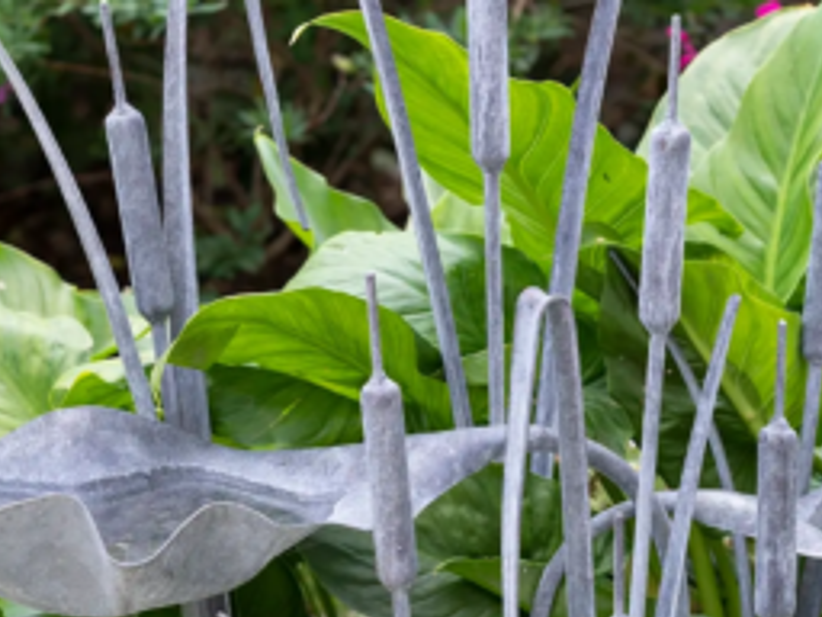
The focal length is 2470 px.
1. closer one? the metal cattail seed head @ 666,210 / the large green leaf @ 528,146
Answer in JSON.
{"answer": "metal cattail seed head"}
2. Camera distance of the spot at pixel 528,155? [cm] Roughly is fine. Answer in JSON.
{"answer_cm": 183}
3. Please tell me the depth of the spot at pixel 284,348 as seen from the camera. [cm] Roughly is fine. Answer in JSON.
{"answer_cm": 181}
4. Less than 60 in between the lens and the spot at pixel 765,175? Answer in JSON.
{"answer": false}
